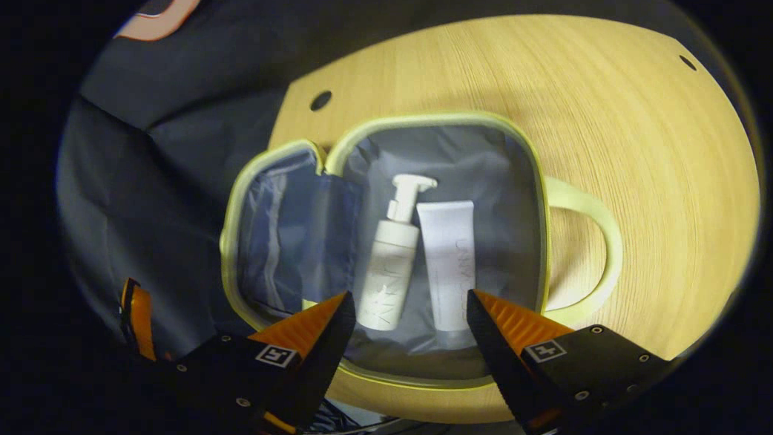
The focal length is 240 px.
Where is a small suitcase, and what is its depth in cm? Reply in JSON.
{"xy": [439, 129], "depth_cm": 24.5}
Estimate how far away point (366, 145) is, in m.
0.288
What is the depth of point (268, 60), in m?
0.352
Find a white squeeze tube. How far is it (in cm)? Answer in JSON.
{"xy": [446, 266], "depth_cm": 24.9}
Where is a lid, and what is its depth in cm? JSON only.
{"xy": [277, 232], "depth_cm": 32.1}
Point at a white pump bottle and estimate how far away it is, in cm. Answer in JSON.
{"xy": [391, 266], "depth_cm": 25.0}
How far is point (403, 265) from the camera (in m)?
0.254
